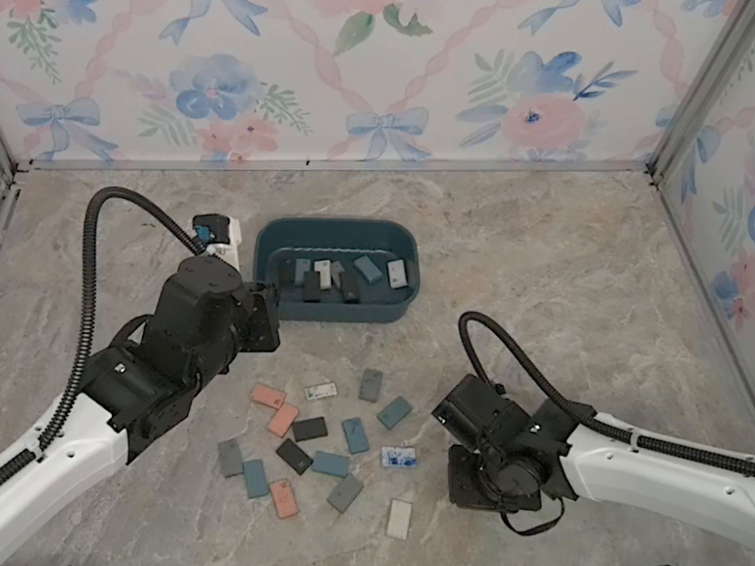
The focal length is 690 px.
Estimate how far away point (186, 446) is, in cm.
90.7
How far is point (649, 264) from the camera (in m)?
1.098
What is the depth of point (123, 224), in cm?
114.9
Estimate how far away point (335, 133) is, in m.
1.210
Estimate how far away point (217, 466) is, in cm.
88.7
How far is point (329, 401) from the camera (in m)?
0.946
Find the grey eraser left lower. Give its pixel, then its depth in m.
(230, 456), 0.898 m
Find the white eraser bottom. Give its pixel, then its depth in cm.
(399, 515), 84.5 cm
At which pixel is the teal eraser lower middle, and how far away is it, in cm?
(338, 465), 89.1 cm
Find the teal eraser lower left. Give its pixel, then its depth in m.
(257, 487), 0.869 m
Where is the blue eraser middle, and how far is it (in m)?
(354, 433), 0.915 m
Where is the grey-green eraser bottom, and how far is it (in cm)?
(348, 488), 87.0 cm
